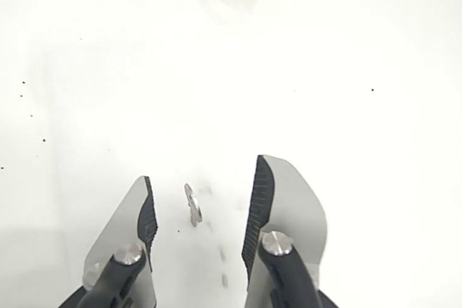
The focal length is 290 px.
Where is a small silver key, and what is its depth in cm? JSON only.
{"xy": [194, 204], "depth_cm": 16.3}
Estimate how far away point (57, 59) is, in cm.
16.5
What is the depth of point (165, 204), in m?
0.16
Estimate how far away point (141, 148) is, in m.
0.16
